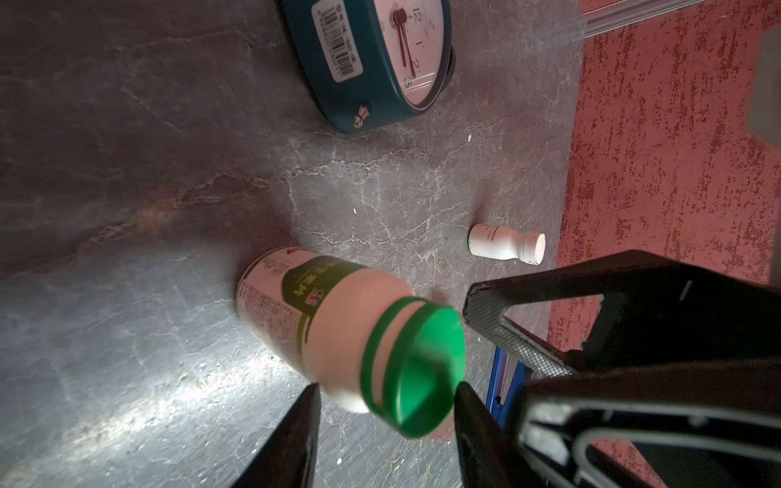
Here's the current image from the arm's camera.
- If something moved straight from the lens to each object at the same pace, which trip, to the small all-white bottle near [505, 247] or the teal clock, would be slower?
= the small all-white bottle
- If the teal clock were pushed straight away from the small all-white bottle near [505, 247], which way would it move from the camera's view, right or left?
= left
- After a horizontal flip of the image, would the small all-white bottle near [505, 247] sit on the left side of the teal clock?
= yes
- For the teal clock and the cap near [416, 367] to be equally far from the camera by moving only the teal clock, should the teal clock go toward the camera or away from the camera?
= toward the camera
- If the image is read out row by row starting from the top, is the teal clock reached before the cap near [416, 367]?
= yes
